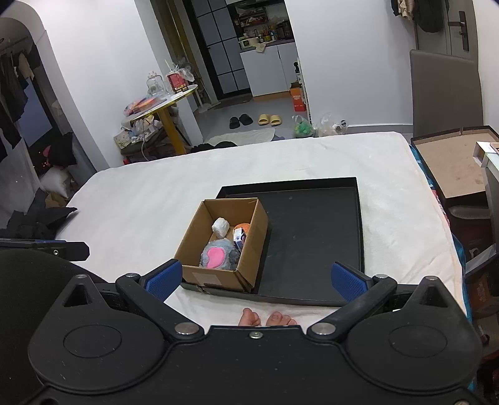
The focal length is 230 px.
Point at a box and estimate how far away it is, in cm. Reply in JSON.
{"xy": [238, 211], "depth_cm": 56.3}
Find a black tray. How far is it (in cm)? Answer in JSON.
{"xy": [314, 231], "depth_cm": 53.1}
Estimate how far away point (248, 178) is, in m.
0.78
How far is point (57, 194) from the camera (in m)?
1.85
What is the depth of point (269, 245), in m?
0.54
